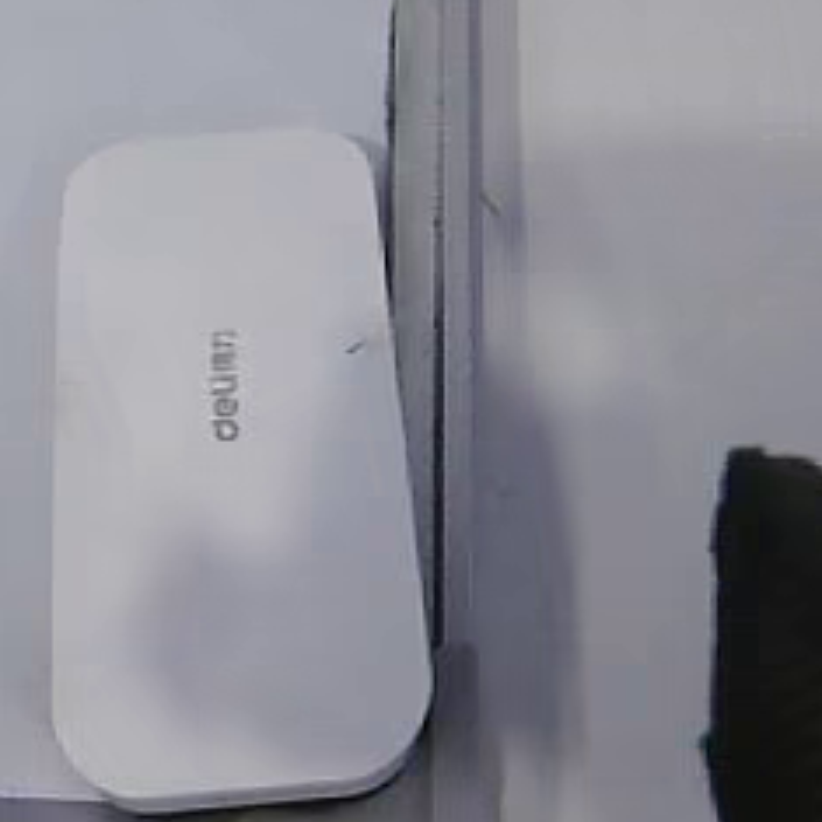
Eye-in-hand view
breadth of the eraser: 6 centimeters
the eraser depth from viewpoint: 30 centimeters
